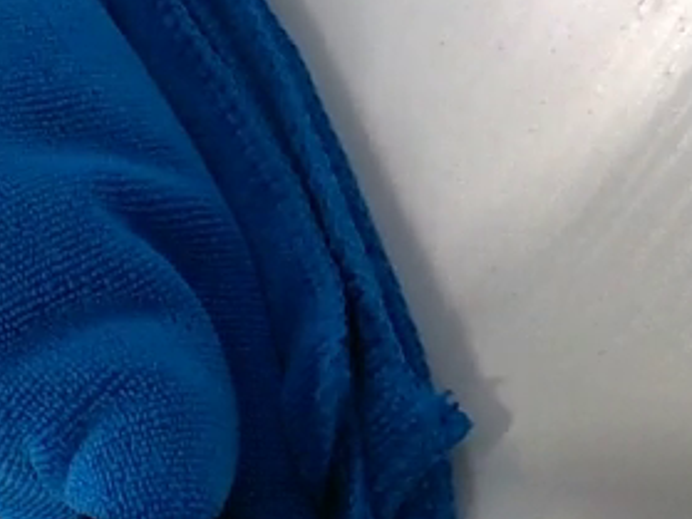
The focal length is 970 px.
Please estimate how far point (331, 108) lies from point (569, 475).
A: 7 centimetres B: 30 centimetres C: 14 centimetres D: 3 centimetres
A
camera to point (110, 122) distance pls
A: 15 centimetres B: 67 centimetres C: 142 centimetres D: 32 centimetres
A
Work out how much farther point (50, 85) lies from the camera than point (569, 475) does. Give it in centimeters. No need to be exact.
2 centimetres.
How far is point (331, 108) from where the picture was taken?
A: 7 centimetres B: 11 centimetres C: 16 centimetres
C
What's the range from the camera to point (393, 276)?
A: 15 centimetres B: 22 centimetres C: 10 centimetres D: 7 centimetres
A
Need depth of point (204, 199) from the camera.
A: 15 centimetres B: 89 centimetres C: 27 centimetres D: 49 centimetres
A
